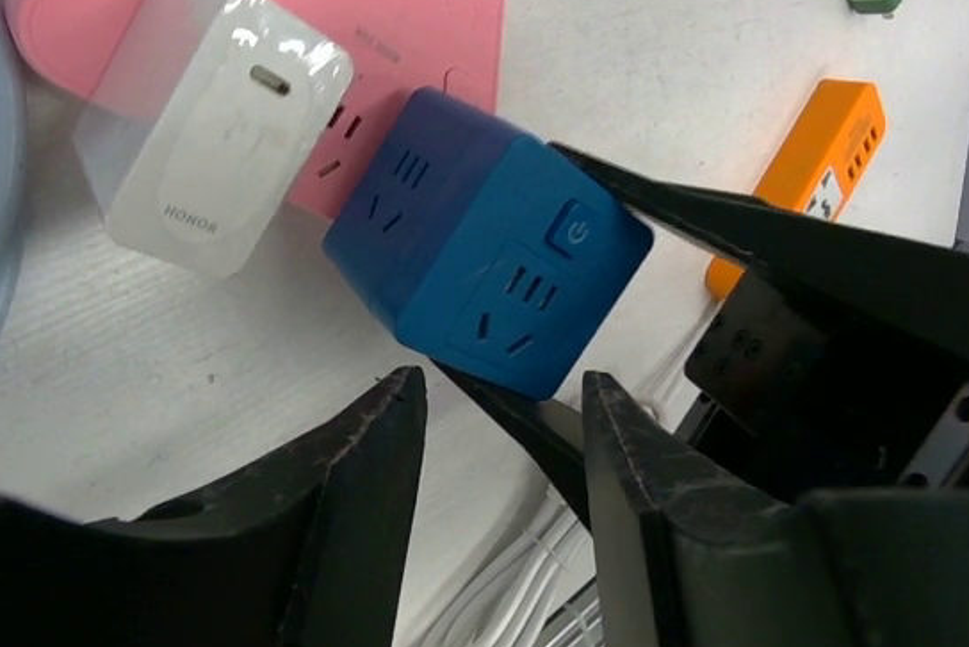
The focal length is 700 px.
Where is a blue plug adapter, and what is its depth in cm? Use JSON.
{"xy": [478, 243], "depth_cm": 16.9}
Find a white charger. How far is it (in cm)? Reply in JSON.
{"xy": [216, 97], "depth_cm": 13.4}
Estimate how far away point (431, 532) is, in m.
0.330
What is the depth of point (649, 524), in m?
0.069
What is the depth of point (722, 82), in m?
0.373
